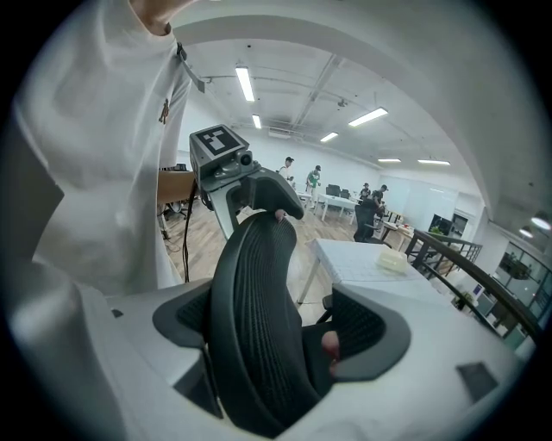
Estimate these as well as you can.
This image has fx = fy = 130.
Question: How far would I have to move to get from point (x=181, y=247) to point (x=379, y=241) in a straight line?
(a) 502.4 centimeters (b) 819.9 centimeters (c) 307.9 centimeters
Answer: (c)

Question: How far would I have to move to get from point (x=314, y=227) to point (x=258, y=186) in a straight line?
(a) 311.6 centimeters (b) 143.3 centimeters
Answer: (a)

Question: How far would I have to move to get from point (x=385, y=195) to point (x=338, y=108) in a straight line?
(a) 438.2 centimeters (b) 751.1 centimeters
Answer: (a)

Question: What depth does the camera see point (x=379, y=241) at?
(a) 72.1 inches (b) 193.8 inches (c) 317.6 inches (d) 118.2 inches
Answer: (a)

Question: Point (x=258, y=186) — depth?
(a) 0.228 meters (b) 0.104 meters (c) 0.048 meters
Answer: (a)

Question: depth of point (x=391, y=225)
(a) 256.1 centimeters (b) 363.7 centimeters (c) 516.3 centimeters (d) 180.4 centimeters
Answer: (d)

